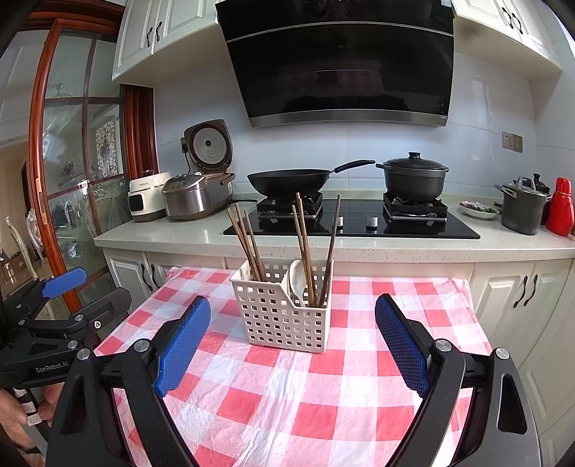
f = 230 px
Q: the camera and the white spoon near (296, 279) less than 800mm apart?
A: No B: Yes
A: B
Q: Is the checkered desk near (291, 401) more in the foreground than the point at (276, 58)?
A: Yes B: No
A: A
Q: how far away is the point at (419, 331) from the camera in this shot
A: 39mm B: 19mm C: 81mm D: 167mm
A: C
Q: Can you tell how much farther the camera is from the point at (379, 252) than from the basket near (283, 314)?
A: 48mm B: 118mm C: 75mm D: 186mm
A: D
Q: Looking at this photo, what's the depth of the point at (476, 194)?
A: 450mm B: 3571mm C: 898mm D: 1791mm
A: C
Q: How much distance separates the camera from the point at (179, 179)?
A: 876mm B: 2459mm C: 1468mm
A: A
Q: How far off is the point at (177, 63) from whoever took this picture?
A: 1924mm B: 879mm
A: B
